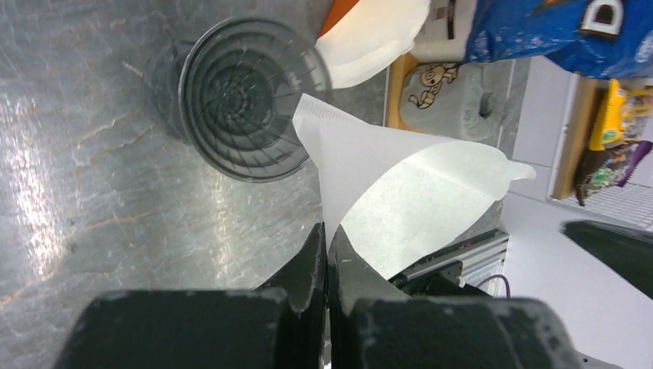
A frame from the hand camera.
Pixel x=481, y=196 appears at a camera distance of 18 cm.
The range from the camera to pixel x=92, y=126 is 30 cm.
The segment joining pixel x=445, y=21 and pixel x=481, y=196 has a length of 32 cm.
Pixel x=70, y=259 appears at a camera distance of 32 cm.
